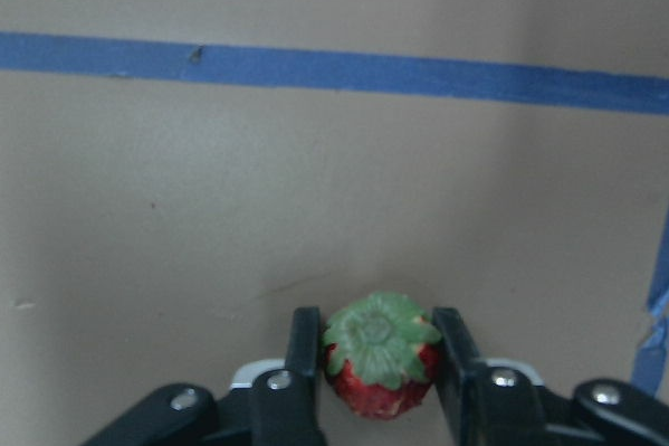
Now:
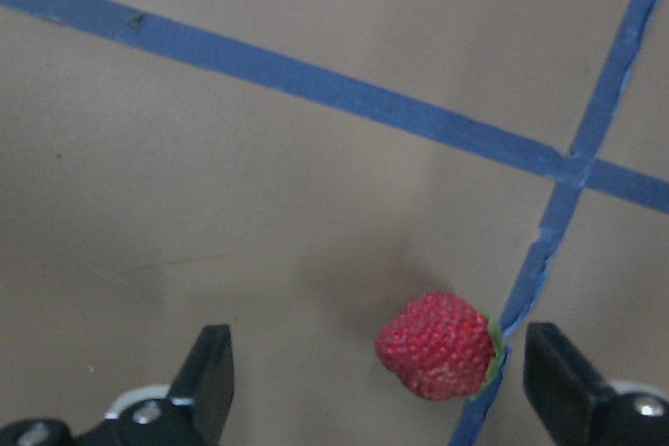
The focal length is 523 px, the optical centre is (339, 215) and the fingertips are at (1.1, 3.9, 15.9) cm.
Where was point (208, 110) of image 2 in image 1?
[283, 127]
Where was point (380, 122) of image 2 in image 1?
[465, 98]
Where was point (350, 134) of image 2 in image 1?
[435, 119]
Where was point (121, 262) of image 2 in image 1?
[231, 297]
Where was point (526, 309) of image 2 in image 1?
out of view
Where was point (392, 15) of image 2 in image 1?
out of view
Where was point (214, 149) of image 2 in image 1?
[298, 165]
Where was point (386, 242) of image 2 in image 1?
[499, 226]
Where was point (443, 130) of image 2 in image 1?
[539, 90]
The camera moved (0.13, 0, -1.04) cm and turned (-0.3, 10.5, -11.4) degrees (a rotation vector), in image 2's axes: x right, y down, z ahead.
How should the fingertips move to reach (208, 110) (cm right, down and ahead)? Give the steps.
Match in image 1: (283, 127)
Lens distortion: small
Corrected for the turn = (283, 127) rotated by (0.3, -10.5, 11.4) degrees = (203, 102)
Disparity in y = 102 - 110 = -8 px, too small to triangulate
Estimated depth ~ 14.9 cm
Right of the camera = (x - centre x) * depth / focal length = (208 - 339) * 14.9 / 523 = -3.7 cm
Down from the camera = (y - centre y) * depth / focal length = (110 - 215) * 14.9 / 523 = -3.0 cm
Offset = (right, down, depth) - fingertips = (-3.7, -3.0, 14.9) - (1.1, 3.9, 15.9) = (-4.8, -6.9, -1.0) cm
Would the fingertips close on that exact spot? no
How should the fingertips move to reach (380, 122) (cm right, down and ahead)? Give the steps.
Match in image 1: (465, 98)
Lens distortion: small
Corrected for the turn = (465, 98) rotated by (0.3, -10.5, 11.4) degrees = (388, 116)
Disparity in x = 388 - 380 = 8 px, too small to triangulate
Estimated depth ~ 15.5 cm
Right of the camera = (x - centre x) * depth / focal length = (380 - 339) * 15.5 / 523 = 1.2 cm
Down from the camera = (y - centre y) * depth / focal length = (122 - 215) * 15.5 / 523 = -2.8 cm
Offset = (right, down, depth) - fingertips = (1.2, -2.8, 15.5) - (1.1, 3.9, 15.9) = (0.1, -6.7, -0.4) cm
Would the fingertips close on that exact spot? no
